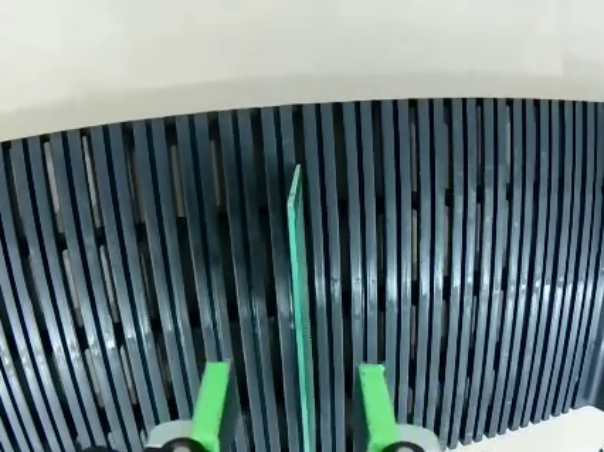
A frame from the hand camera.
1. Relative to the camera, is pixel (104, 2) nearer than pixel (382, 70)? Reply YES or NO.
YES.
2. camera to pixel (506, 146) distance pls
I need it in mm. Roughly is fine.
210
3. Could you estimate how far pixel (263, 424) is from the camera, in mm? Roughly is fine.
219
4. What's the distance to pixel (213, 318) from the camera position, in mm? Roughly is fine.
201
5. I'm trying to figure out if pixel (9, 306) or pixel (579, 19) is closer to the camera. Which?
pixel (9, 306)
